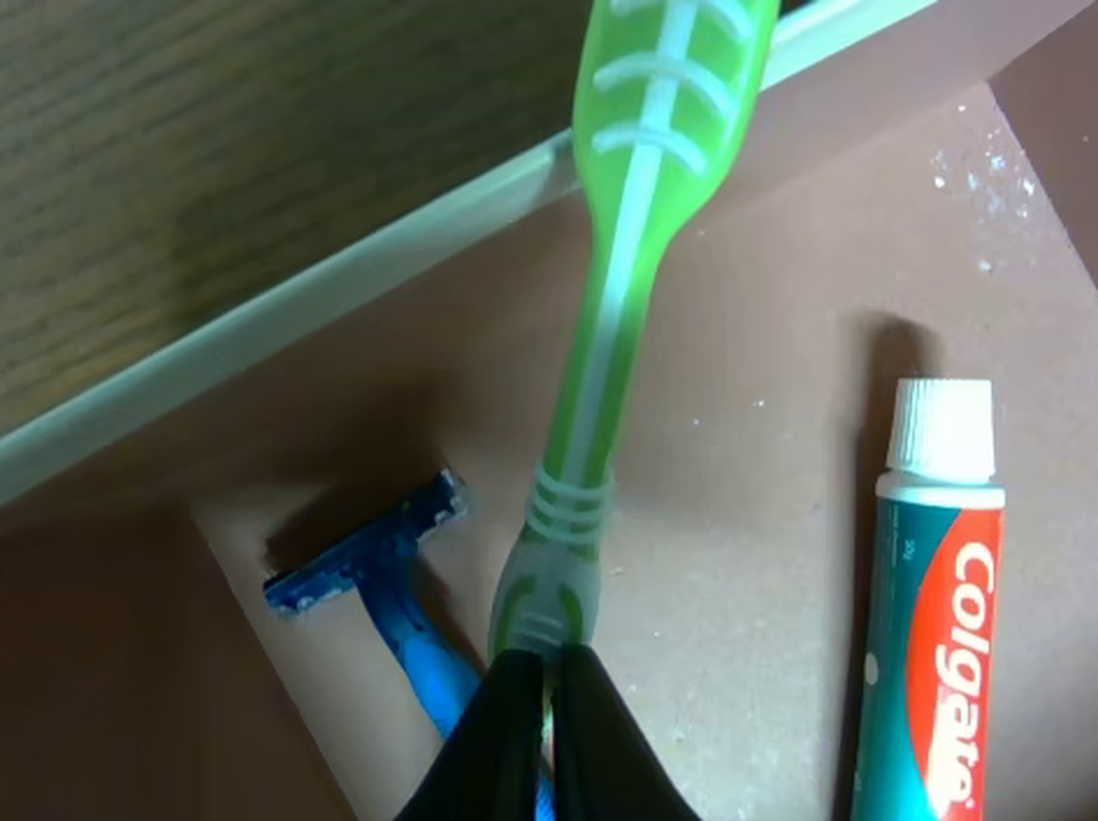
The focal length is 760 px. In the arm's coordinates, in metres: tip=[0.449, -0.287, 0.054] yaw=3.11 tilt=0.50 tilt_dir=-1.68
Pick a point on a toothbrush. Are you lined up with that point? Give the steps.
Toothbrush: at (676, 49)
Where the gripper would land: (515, 595)
Offset right in the image ~ 0.011 m
Offset up in the image ~ 0.064 m
Image right, in the arm's axes = (cos(yaw), sin(yaw)) = (cos(3.11), sin(3.11)) = (-1.000, 0.032)
Image up, in the arm's axes = (-sin(yaw), cos(yaw)) = (-0.032, -1.000)
Move = offset right * image right + offset up * image up = 0.011 * (-1.000, 0.032) + 0.064 * (-0.032, -1.000) = (-0.013, -0.064) m
Target = tip + move = (0.449, -0.287) + (-0.013, -0.064) = (0.436, -0.351) m
Distance to move = sqrt((-0.013)**2 + (-0.064)**2) = 0.065 m
Lined up (within 0.02 m)? 0.065 >= 0.02, so no
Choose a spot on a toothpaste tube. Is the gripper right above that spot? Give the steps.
Toothpaste tube: at (938, 520)
Where the gripper would land: (515, 595)
Offset right in the image ~ 0.075 m
Offset up in the image ~ 0.017 m
Image right, in the arm's axes = (cos(yaw), sin(yaw)) = (cos(3.11), sin(3.11)) = (-1.000, 0.032)
Image up, in the arm's axes = (-sin(yaw), cos(yaw)) = (-0.032, -1.000)
Move = offset right * image right + offset up * image up = 0.075 * (-1.000, 0.032) + 0.017 * (-0.032, -1.000) = (-0.076, -0.015) m
Target = tip + move = (0.449, -0.287) + (-0.076, -0.015) = (0.373, -0.302) m
Distance to move = sqrt((-0.076)**2 + (-0.015)**2) = 0.077 m
Lined up (within 0.02 m)? 0.077 >= 0.02, so no
